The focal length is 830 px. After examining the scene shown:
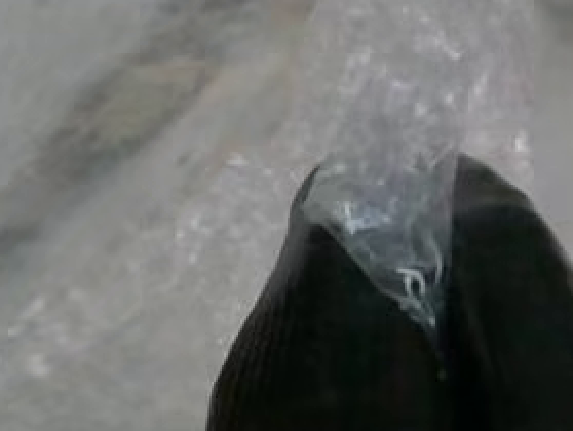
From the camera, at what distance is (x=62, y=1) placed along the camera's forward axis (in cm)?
71.1

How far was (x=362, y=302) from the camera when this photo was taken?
0.062m

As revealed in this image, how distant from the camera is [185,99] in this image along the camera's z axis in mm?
695

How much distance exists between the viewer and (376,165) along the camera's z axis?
2.93 inches

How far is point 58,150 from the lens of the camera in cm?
69.0

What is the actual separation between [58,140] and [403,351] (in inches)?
26.23

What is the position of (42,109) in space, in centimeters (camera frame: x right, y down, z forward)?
(-20.8, -9.0, 69.6)

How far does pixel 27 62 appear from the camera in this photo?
0.703 m

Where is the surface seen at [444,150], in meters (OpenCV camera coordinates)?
(0.015, -0.006, 0.078)

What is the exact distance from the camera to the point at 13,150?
69.1 cm

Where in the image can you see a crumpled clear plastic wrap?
(405, 101)

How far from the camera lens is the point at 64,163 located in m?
0.689
